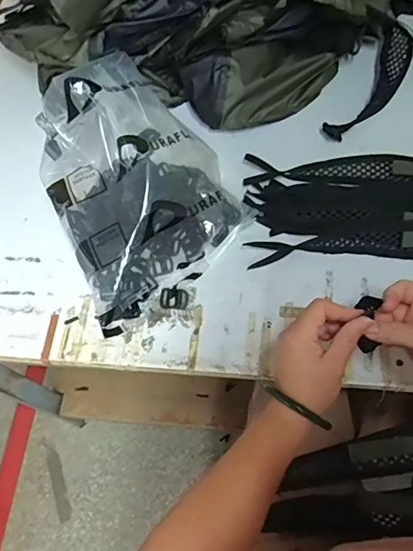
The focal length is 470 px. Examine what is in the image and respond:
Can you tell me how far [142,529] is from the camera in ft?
3.783

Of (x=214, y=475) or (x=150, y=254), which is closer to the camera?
(x=214, y=475)

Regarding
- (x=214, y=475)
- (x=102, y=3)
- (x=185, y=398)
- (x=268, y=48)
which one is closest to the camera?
(x=214, y=475)

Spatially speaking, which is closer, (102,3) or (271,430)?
(271,430)

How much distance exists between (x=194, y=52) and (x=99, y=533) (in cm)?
110.2

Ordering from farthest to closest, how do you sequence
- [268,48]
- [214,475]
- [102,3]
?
[268,48] > [102,3] > [214,475]

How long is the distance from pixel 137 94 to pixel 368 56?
36.9 centimetres

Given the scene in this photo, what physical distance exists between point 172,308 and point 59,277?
16.8cm

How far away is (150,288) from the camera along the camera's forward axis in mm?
619

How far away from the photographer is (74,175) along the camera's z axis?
0.597 meters

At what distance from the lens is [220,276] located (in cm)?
61.7

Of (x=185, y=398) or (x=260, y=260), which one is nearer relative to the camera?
(x=260, y=260)

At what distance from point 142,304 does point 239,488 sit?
0.936ft

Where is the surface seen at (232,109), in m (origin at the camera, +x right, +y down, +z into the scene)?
(0.038, -0.244, 0.692)

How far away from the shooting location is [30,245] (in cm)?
67.1

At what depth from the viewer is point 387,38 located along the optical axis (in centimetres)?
72.0

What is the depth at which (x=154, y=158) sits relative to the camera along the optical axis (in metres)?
0.700

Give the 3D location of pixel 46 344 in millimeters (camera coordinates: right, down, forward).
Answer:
(-205, 89, 601)

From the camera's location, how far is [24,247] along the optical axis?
0.671 meters

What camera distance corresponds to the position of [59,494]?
47.52 inches

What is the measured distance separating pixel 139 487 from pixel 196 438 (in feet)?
0.622

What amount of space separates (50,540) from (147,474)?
0.280m

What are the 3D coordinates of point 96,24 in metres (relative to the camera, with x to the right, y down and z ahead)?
(-0.147, -0.334, 0.629)
